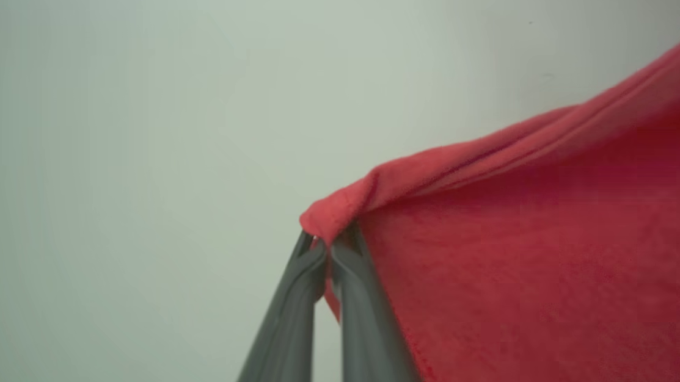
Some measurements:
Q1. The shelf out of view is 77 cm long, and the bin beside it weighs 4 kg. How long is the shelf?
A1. 77 cm

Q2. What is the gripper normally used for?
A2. Grasping and holding things

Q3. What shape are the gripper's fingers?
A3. They are long and narrow, tapering toward the tips.

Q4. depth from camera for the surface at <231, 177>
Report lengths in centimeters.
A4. 48.6

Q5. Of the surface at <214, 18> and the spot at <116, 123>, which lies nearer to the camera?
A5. spot at <116, 123>

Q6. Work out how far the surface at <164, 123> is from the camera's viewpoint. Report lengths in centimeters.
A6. 47.9

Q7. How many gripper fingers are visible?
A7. Two

